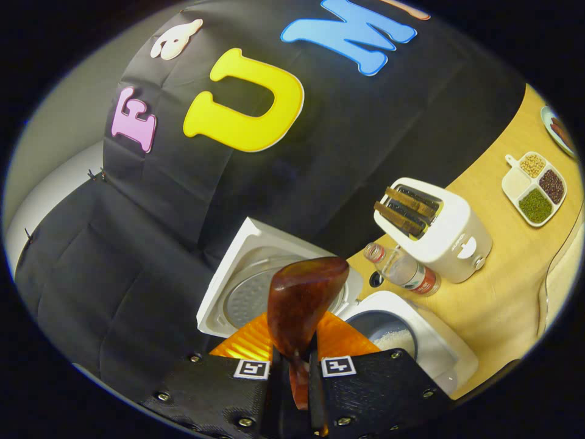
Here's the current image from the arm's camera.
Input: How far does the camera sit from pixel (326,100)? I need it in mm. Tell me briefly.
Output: 409 millimetres, roughly.
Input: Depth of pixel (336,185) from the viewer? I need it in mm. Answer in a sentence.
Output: I'd say 550 millimetres.
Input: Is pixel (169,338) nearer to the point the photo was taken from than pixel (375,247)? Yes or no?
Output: no
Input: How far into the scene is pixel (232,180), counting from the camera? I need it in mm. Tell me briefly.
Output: 579 millimetres, roughly.
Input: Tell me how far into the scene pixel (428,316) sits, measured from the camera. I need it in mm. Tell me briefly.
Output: Roughly 204 millimetres from the viewpoint.
